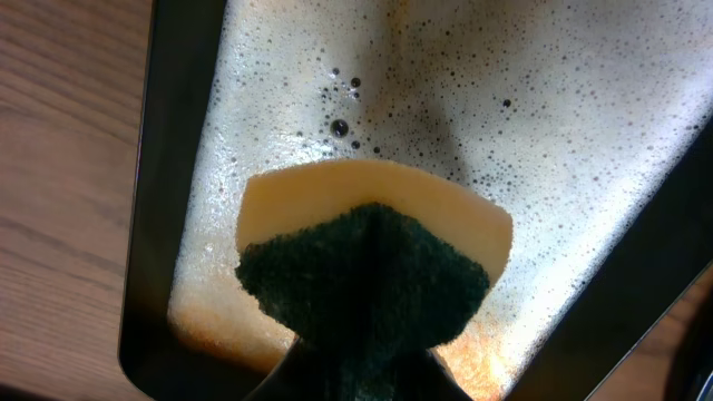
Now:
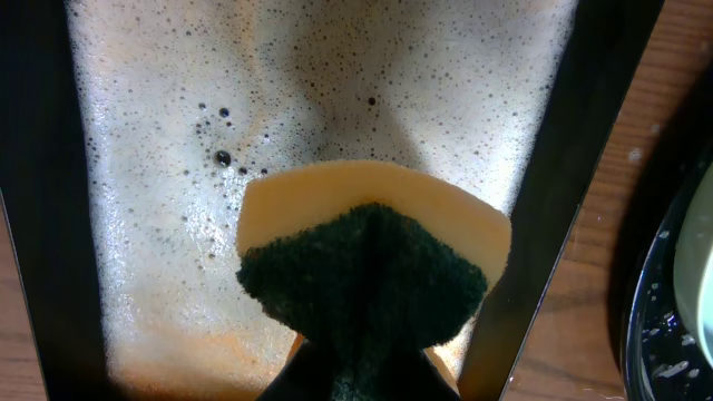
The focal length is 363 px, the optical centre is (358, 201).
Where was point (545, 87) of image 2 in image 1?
[693, 127]
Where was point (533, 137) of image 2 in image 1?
[662, 175]
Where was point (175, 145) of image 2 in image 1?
[297, 104]
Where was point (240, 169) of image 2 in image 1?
[353, 143]
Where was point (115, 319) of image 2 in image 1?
[188, 261]
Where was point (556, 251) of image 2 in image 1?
[671, 297]
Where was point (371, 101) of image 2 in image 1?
[506, 103]
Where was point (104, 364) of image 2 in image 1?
[167, 302]
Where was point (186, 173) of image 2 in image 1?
[299, 134]
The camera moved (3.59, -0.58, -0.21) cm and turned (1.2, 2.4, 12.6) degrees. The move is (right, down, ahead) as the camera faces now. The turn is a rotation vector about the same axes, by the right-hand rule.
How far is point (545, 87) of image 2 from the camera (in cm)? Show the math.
Same point in image 1: (693, 127)
Lens distortion: small
Corrected for the turn = (693, 127) rotated by (-1.2, -2.4, -12.6) degrees = (642, 71)
Parallax in x = 642 - 545 = 97 px
Pixels from centre = 642 - 358 = 284 px
Depth = (focal length × move right - pixels from centre × move ahead) / parallax = (363 × 3.59 - 284 × (-0.21)) / 97 = (1303.17 - (-59.64)) / 97 = 1362.81 / 97 = 14.0 cm
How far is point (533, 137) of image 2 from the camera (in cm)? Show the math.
Same point in image 1: (662, 175)
Lens distortion: small
Corrected for the turn = (662, 175) rotated by (-1.2, -2.4, -12.6) degrees = (625, 122)
Parallax in x = 625 - 533 = 92 px
Pixels from centre = 625 - 358 = 267 px
Depth = (focal length × move right - pixels from centre × move ahead) / parallax = (363 × 3.59 - 267 × (-0.21)) / 92 = (1303.17 - (-56.07)) / 92 = 1359.24 / 92 = 14.8 cm
